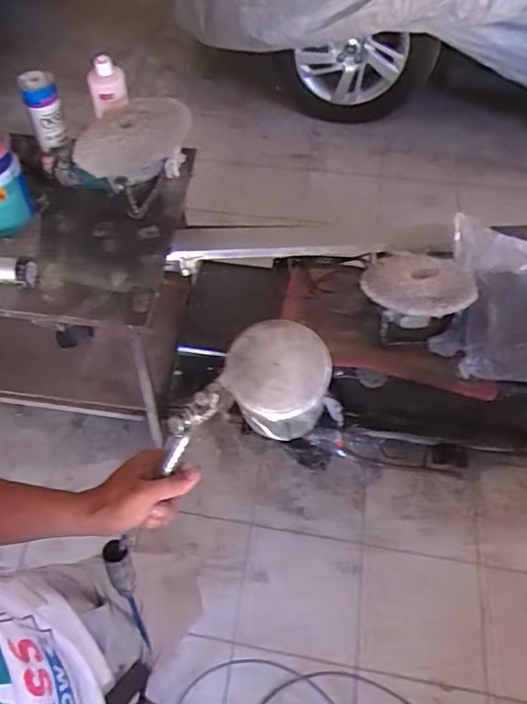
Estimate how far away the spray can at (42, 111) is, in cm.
133.0
